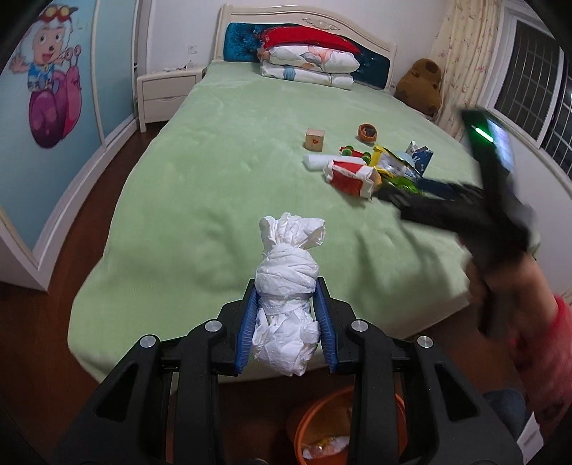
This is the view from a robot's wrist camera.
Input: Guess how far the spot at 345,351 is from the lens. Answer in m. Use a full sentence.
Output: From the viewpoint of this photo, the spot at 345,351 is 0.066 metres away.
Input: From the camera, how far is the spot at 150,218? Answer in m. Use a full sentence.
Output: The depth of the spot at 150,218 is 0.219 metres.
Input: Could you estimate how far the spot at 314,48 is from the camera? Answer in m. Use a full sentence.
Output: In camera coordinates, the spot at 314,48 has a depth of 1.074 metres.
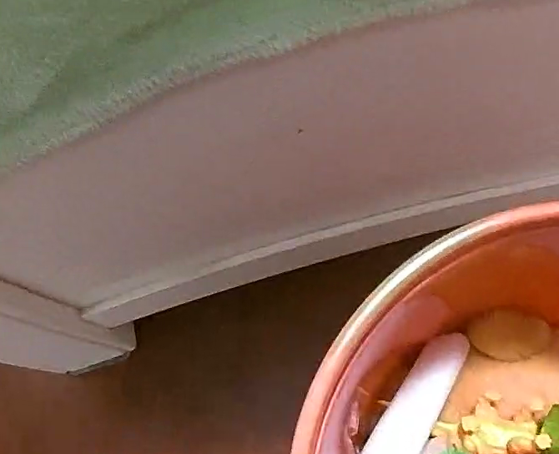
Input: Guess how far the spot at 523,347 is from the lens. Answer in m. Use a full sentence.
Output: From the viewpoint of this photo, the spot at 523,347 is 0.289 metres away.
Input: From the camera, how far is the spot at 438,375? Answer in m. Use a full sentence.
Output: The depth of the spot at 438,375 is 0.270 metres.
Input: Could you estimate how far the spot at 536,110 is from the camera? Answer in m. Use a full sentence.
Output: In camera coordinates, the spot at 536,110 has a depth of 0.247 metres.
